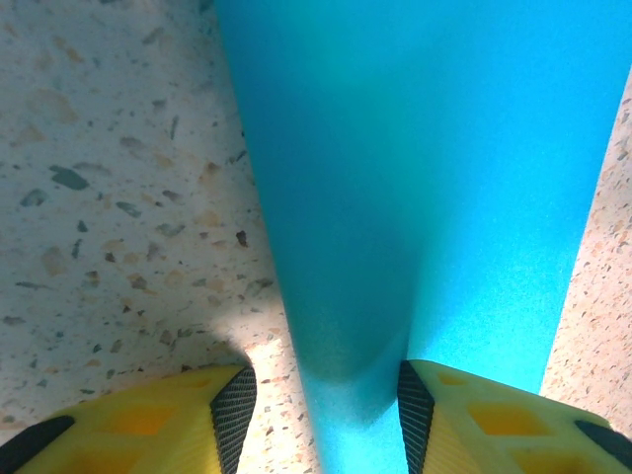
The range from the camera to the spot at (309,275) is 80 millimetres.
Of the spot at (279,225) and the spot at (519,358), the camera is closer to the spot at (279,225).
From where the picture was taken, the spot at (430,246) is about 89 millimetres away.
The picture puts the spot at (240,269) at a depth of 76 millimetres.
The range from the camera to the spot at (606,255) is 123 millimetres.
